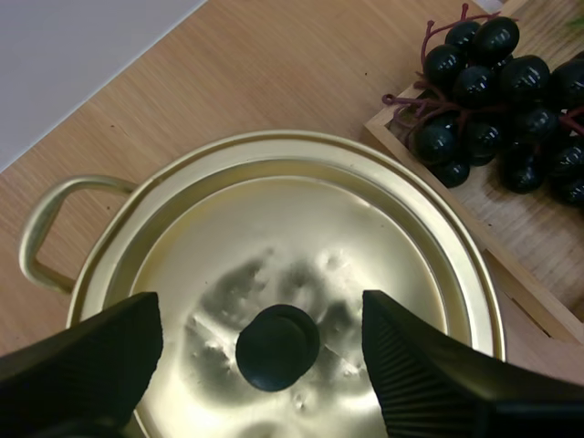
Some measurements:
Question: Let's figure out how wide the black knob is.
a) 3.3 centimetres
b) 2.0 centimetres
Answer: a) 3.3 centimetres

Question: How far apart are the lid at (301, 229) and the black knob at (278, 347) in real space, point to point?
a) 10.3 centimetres
b) 5.1 centimetres
c) 2.5 centimetres
d) 1.3 centimetres
Answer: b) 5.1 centimetres

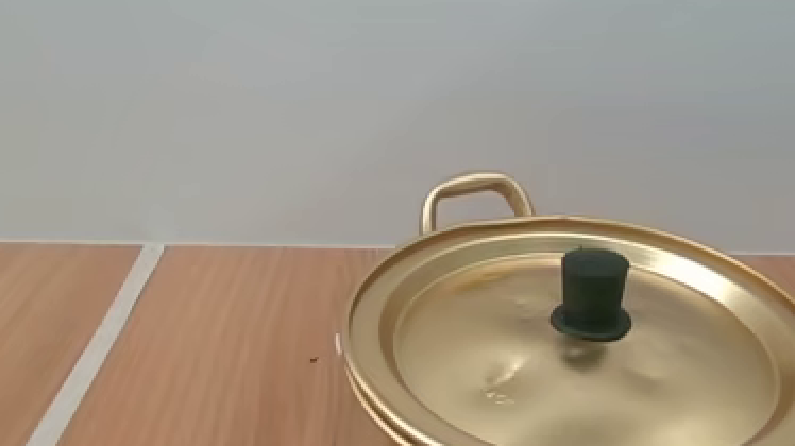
Question: Let's figure out how wide the knob is. (in cm)
Answer: 2.1 centimetres.

Question: How far apart are the knob at (594, 294) and the lid at (481, 359) in real space, point to point?
a) 7.3 centimetres
b) 4.3 centimetres
c) 2.6 centimetres
d) 12.3 centimetres
Answer: b) 4.3 centimetres

